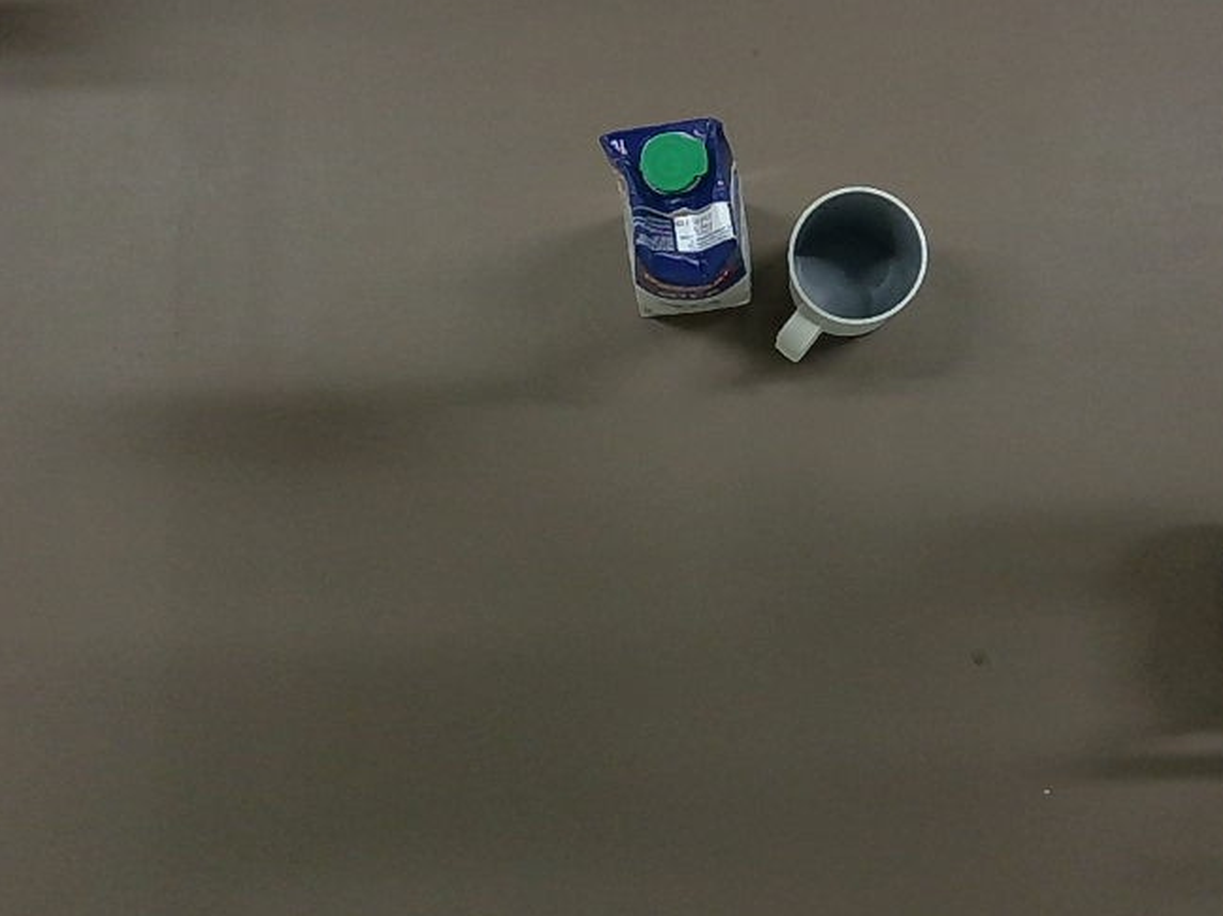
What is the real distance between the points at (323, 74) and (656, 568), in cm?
40.3
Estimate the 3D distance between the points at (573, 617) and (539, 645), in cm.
2.8
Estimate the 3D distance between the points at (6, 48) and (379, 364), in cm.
34.1
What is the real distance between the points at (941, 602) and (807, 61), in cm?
37.2
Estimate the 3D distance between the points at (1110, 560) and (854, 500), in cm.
17.1
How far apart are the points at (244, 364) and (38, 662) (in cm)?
22.8
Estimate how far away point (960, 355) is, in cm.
85.2
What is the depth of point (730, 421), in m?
0.846
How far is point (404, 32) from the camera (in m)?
0.881
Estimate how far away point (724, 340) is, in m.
0.852
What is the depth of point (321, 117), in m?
0.878
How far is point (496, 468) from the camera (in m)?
0.848
